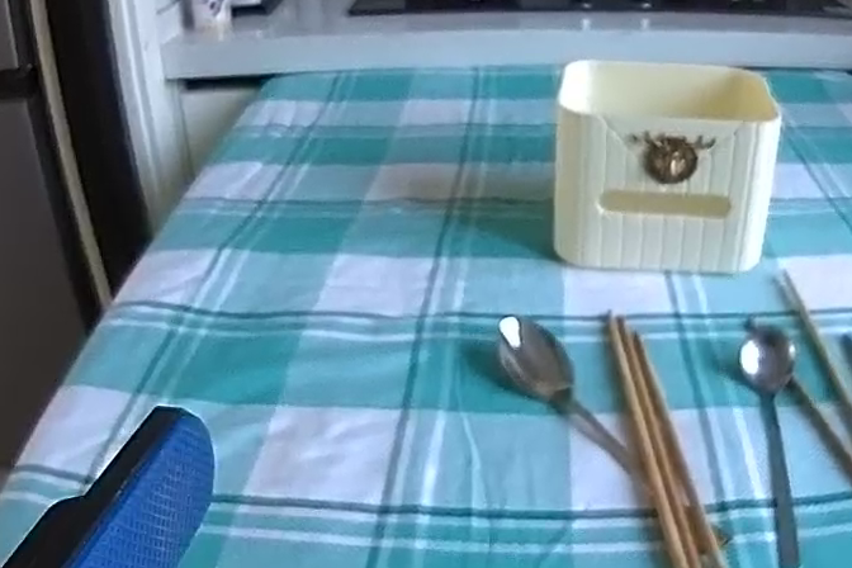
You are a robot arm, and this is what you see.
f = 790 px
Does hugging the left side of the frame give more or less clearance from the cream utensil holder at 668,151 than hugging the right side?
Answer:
more
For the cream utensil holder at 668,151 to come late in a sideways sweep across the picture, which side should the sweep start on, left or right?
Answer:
left
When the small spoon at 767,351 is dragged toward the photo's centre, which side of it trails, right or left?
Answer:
right
